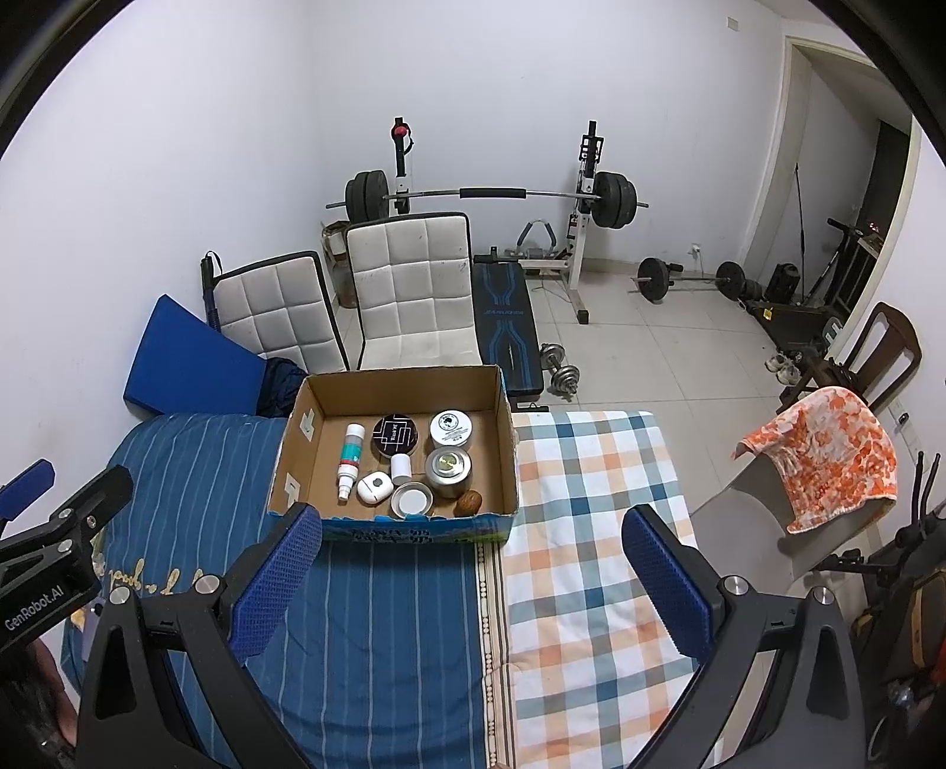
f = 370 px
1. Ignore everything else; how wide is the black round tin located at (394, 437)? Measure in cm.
7.8 centimetres
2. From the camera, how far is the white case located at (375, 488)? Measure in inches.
21.4 inches
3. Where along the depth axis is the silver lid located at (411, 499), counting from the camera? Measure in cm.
53.0 centimetres
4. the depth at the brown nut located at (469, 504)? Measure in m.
0.517 metres
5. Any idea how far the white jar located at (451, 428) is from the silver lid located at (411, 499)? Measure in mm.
132 millimetres
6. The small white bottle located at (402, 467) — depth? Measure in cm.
56.7 centimetres
